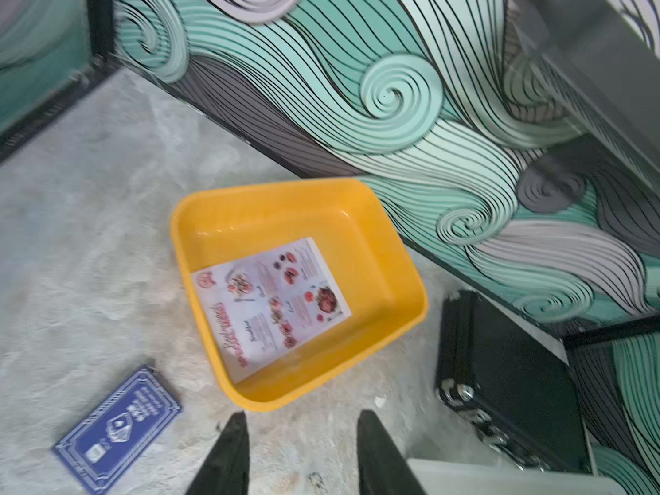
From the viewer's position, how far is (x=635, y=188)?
544mm

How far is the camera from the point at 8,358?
24.8cm

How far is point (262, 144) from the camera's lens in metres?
0.571

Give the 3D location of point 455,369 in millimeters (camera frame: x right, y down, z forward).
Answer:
(198, 183, 497)

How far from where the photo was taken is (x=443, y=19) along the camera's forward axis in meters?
0.404

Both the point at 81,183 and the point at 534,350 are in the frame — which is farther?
the point at 534,350

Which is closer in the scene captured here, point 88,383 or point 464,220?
point 88,383

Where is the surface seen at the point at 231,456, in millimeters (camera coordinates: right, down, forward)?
(-25, 48, 71)

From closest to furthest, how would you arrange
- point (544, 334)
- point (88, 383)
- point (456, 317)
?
1. point (88, 383)
2. point (456, 317)
3. point (544, 334)

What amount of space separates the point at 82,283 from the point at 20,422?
12.6 cm

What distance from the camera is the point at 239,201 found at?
406 millimetres

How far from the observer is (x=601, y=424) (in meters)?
0.738

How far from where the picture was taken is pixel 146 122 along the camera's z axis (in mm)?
431

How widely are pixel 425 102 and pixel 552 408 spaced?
21.11 inches

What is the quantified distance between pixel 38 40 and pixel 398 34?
475mm

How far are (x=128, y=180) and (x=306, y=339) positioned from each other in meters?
0.319

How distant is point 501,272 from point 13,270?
844 mm

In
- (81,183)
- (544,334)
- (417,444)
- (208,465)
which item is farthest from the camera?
(544,334)

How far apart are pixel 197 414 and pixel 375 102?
1.575ft

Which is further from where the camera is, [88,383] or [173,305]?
[173,305]

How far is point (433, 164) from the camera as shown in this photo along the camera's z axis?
1.828 feet

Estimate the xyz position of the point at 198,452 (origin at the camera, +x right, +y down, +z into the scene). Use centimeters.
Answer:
(-14.0, 20.3, 30.0)

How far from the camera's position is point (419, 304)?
49.5 cm
